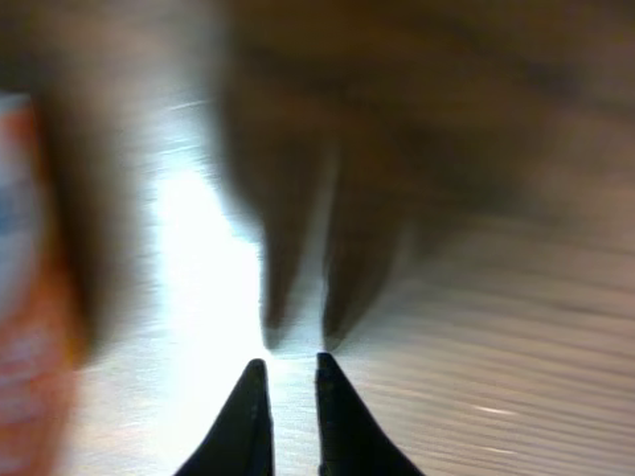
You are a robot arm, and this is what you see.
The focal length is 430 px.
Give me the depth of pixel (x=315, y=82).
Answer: 6.9 centimeters
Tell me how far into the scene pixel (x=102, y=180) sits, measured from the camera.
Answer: 7.9 centimeters
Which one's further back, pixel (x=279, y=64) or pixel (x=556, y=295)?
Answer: pixel (x=556, y=295)
